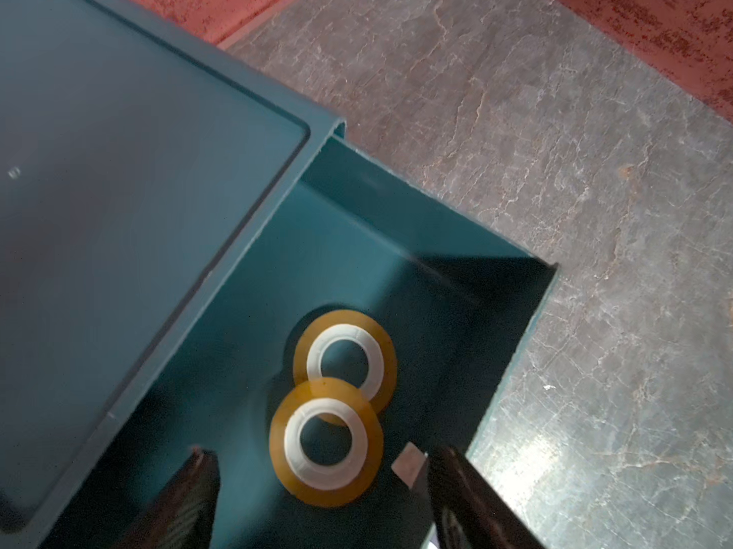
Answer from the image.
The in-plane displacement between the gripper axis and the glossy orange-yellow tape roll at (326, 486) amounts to 1mm to the right and 69mm down.
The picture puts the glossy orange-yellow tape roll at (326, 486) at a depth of 160mm.
